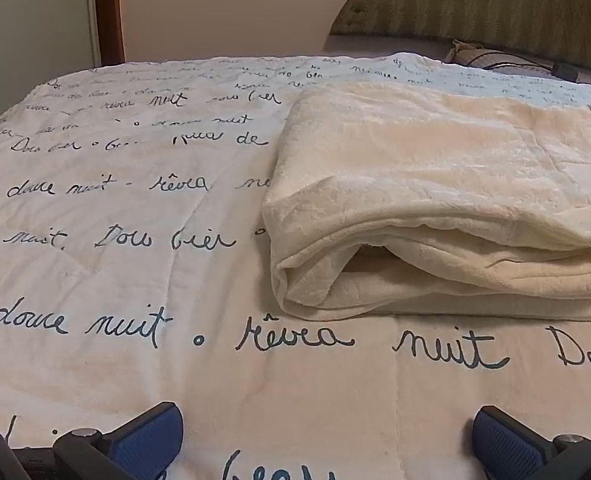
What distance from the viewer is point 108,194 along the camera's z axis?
0.274 meters

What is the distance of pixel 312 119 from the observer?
0.873 feet

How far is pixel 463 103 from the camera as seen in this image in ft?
0.991

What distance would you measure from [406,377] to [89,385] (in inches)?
4.46

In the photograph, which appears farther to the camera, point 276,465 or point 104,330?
point 104,330

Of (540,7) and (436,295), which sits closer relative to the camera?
(436,295)

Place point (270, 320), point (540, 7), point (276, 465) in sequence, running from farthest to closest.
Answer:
point (540, 7)
point (270, 320)
point (276, 465)

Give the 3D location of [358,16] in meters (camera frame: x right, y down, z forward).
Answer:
(0.183, -0.716, 1.307)

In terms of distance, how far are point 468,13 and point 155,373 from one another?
1.470 metres

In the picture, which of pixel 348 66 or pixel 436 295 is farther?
pixel 348 66

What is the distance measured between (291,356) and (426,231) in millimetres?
66

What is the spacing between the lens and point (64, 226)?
243 mm

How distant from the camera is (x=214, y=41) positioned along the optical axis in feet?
4.695

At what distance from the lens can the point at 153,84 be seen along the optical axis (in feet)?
1.775

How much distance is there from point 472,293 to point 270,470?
98mm

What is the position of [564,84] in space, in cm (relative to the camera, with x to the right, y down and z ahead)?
(45.1, -28.5, 65.0)

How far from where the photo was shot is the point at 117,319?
17.6 cm

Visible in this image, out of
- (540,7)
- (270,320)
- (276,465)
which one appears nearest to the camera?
(276,465)

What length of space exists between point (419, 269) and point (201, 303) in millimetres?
88

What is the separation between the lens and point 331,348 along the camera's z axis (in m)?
0.159

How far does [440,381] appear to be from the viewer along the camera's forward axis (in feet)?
0.478

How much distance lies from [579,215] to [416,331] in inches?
3.55

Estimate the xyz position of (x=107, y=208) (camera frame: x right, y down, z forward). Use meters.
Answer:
(-0.114, -0.022, 0.259)
